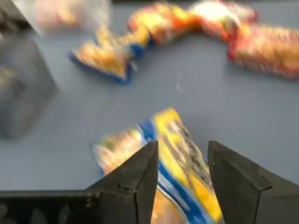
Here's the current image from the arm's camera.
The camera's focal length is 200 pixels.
how much further does the gripper need to advance to be level with the packet located at [178, 168]
Answer in a sentence.
Counting only the direction the gripper points, the packet located at [178, 168] is ahead of the jaw tips by 6.7 cm.
on the wrist cam picture how far up or down is the packet located at [178, 168] from where the fingers aim
Answer in a sentence.
To bring the jaws onto the packet located at [178, 168] vertically in the wrist view, the gripper should travel 5.9 cm down.
